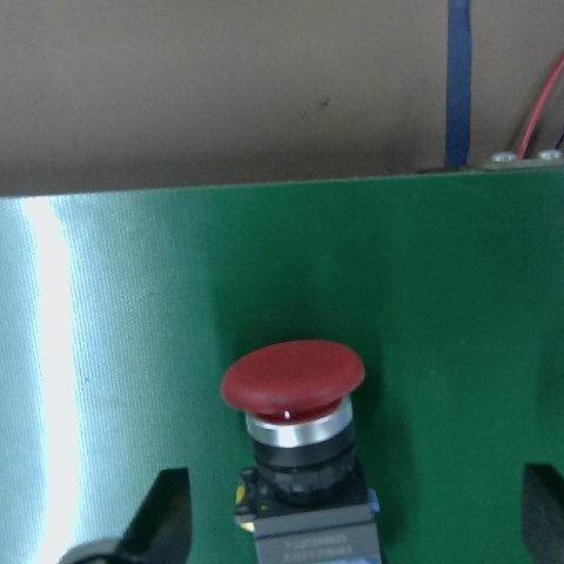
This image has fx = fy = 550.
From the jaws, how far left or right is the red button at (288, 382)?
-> left: 1.8 cm
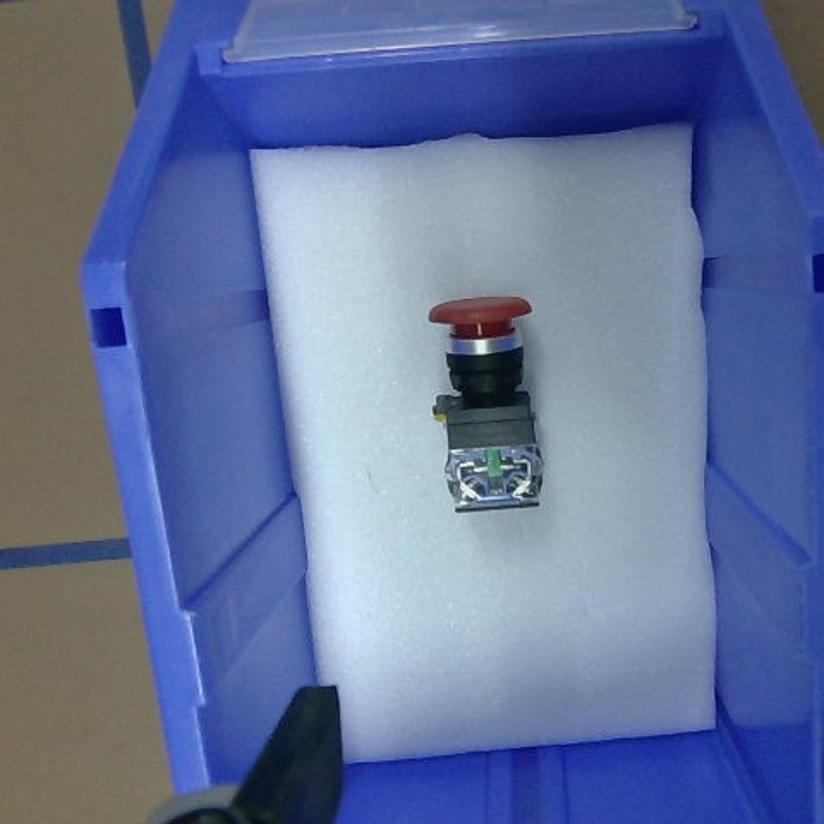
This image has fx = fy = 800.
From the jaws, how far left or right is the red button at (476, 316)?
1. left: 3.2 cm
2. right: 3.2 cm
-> 1. left: 3.2 cm
